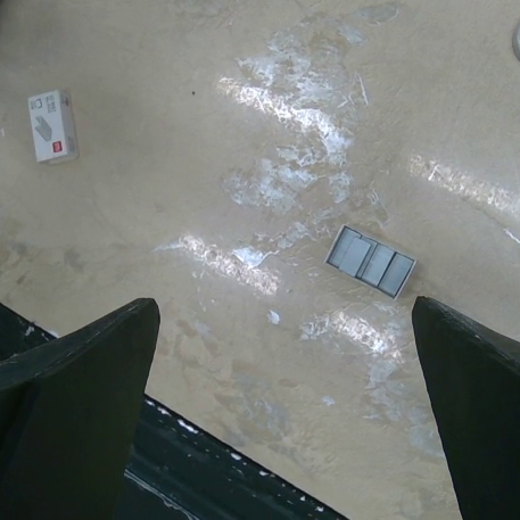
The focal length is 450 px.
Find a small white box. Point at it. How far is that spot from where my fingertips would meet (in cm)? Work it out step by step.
Where the fingertips would meet: at (283, 307), depth ≈ 14.9 cm
Small white box: at (49, 109), depth ≈ 37.1 cm
Ahead = object depth − fingertip depth = 37.1 − 14.9 = 22.2 cm
Right of the fingertips ≈ -19.8 cm
Down from the fingertips ≈ -13.9 cm
Total distance = √(ahead² + right² + down²) = √(22.2² + (-19.8)² + (-13.9)²) = 32.8 cm
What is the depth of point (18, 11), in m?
0.38
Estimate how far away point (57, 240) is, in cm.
38.0
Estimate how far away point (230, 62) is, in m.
0.33
